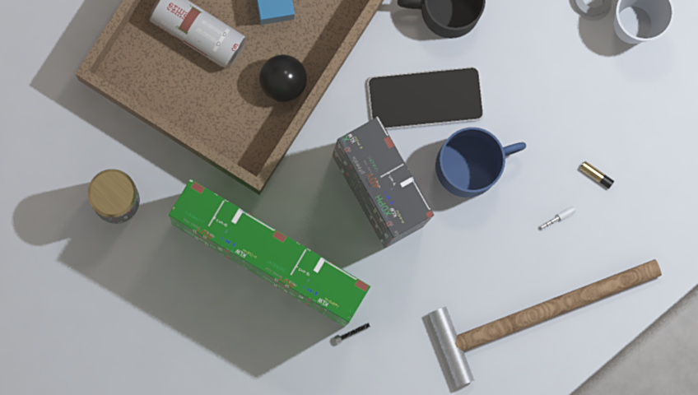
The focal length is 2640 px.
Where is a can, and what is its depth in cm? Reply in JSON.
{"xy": [199, 30], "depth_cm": 364.8}
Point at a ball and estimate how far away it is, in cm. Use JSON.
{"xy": [282, 78], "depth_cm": 363.4}
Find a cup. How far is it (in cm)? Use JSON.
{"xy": [643, 20], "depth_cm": 372.6}
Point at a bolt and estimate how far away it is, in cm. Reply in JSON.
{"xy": [351, 333], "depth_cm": 366.8}
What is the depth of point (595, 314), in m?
3.692
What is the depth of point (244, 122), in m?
3.693
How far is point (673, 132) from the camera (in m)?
3.718
